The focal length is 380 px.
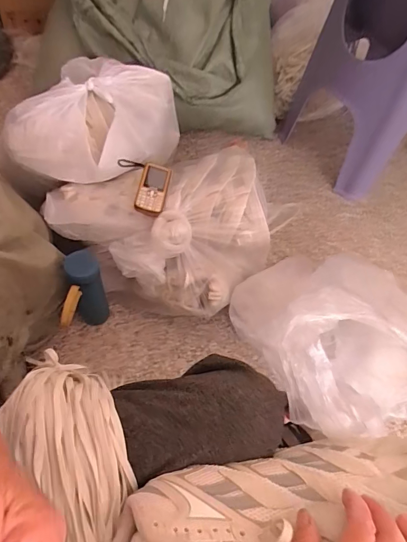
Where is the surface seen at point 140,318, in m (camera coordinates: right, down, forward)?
(-0.151, 0.118, 0.899)

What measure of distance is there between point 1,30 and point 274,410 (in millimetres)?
1572

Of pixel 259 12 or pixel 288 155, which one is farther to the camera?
pixel 288 155

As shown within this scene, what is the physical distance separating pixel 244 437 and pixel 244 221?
1.668ft

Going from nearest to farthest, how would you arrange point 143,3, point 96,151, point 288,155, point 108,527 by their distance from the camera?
point 108,527, point 96,151, point 143,3, point 288,155

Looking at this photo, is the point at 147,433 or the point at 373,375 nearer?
the point at 147,433

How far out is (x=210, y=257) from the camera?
0.821 m

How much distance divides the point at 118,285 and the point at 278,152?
633 mm

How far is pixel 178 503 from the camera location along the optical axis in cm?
30.3

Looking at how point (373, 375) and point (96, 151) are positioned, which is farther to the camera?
point (96, 151)

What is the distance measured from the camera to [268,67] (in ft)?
3.572

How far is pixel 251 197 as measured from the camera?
2.631 ft

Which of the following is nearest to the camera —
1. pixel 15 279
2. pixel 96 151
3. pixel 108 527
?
pixel 108 527

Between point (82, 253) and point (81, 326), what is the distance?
216 mm

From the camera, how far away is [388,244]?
3.524 ft

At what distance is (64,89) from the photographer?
2.523 ft

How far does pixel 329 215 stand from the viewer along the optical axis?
1.104 metres

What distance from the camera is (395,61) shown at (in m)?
0.919

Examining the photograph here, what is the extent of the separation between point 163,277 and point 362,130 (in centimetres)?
66.2

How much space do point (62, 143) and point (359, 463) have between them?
720 mm

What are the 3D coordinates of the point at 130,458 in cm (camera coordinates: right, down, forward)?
(-7.0, 18.0, 34.2)

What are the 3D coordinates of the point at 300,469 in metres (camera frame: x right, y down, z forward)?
(0.092, 0.192, 0.351)

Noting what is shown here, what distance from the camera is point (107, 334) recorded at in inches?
34.42
